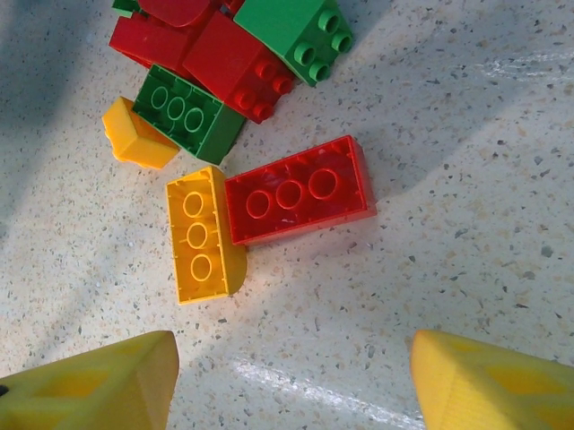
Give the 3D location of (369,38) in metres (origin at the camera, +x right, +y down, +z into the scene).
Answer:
(0.038, -0.086, 0.165)

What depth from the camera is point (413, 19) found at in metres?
0.156

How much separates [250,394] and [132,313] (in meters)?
0.095

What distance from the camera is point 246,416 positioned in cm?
17.5

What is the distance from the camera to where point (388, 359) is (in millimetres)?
146

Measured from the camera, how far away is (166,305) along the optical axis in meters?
0.207

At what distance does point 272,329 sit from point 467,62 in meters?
0.148

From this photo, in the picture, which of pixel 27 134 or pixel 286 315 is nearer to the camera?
pixel 286 315

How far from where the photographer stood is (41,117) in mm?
294

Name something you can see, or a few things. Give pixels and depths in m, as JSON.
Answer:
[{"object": "yellow lego", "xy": [202, 236], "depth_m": 0.175}, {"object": "flat red lego", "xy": [299, 190], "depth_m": 0.153}]

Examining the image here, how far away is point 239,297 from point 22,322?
211 mm

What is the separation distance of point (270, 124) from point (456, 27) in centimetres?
9.5

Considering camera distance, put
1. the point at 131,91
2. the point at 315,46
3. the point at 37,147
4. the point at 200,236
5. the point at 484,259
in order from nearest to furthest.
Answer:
the point at 484,259 → the point at 315,46 → the point at 200,236 → the point at 131,91 → the point at 37,147

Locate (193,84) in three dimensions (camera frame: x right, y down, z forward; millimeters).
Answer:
(-50, -70, 183)

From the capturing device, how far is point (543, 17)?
13.3 centimetres

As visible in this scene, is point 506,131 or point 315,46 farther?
point 315,46

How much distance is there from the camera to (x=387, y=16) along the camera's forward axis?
16.2 centimetres

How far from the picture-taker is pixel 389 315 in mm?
148
